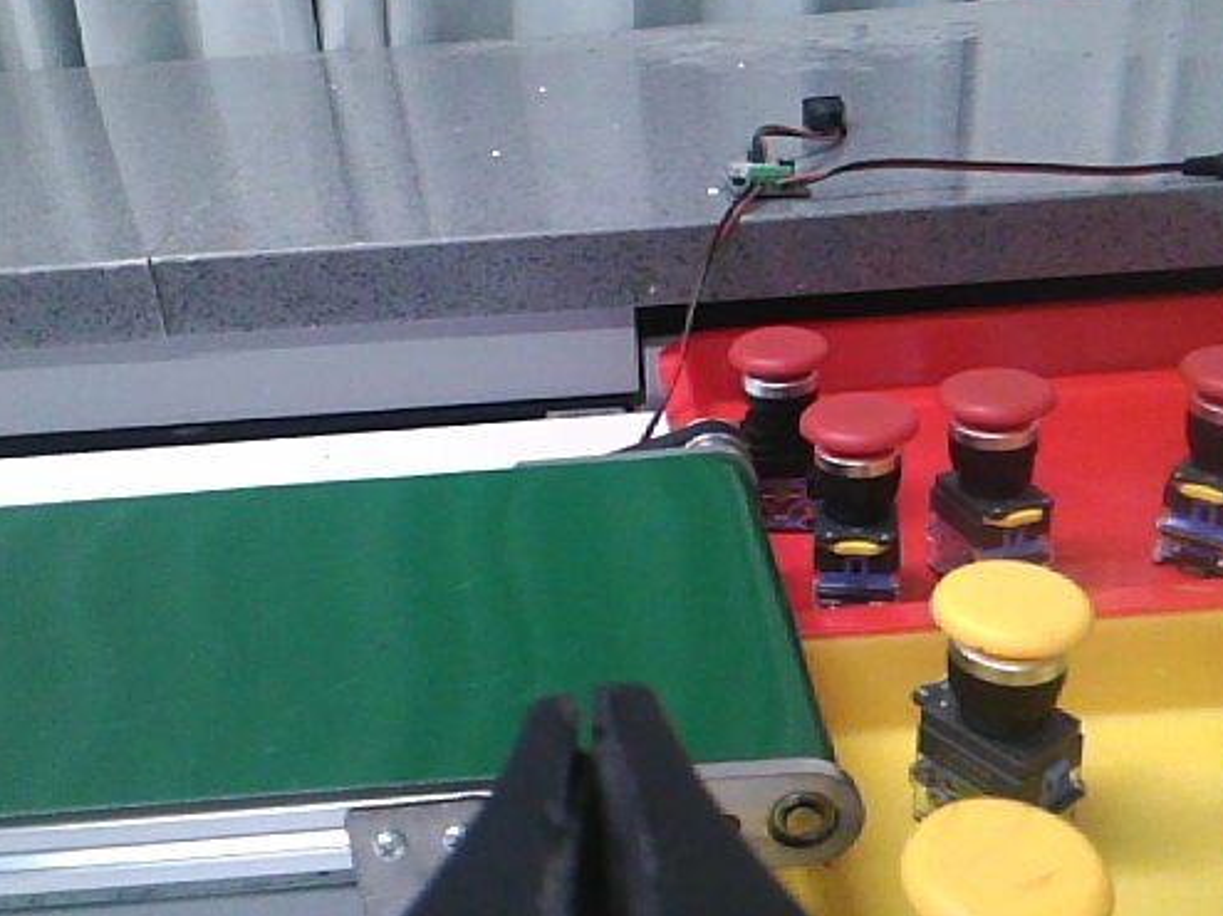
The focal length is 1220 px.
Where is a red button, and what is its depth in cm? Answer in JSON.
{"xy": [986, 397], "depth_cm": 40.7}
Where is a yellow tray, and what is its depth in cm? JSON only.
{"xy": [1167, 691], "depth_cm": 37.4}
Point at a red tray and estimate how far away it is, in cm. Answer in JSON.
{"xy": [1112, 444], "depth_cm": 52.9}
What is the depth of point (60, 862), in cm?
27.6
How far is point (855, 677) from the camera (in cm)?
37.5
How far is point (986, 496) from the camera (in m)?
0.417
